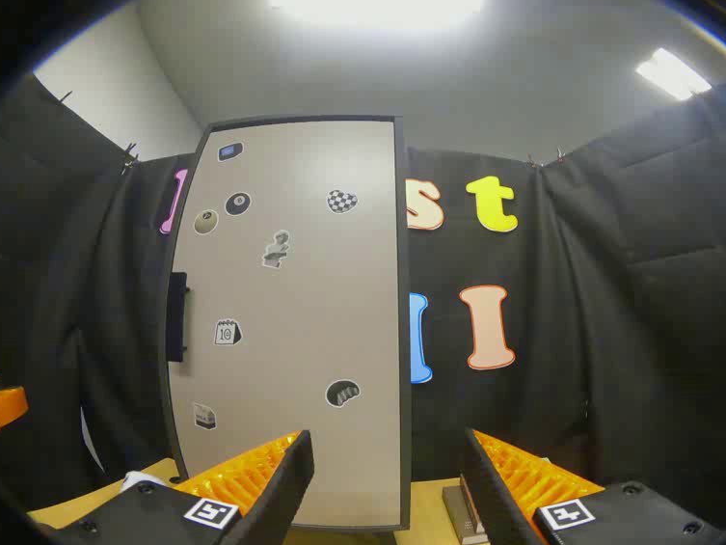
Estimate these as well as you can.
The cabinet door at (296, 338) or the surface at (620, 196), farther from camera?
surface at (620, 196)
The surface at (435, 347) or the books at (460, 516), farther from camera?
surface at (435, 347)
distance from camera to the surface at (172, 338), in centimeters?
37.8
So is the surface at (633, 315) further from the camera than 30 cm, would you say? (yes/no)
Yes
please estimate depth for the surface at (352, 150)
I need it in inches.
19.0
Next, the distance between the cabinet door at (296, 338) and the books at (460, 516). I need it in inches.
22.3
